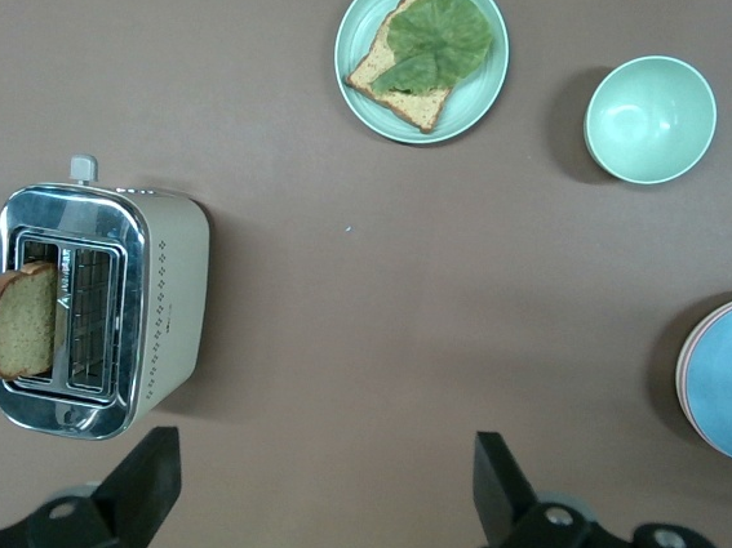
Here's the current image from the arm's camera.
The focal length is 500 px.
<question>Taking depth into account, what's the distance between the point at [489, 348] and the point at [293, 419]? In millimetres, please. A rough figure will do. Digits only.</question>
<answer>270</answer>
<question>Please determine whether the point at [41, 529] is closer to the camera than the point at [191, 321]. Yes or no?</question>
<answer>Yes</answer>
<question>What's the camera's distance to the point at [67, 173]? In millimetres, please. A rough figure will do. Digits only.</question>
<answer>634</answer>
